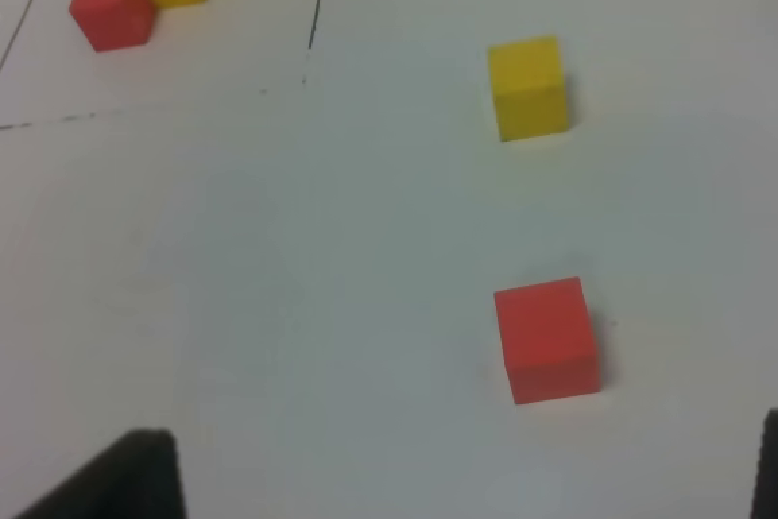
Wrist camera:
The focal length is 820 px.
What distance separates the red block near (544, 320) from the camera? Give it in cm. approx. 37 centimetres
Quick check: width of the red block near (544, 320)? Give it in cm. approx. 4 centimetres
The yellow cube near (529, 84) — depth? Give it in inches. approx. 18 inches
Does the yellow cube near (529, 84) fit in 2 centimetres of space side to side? no
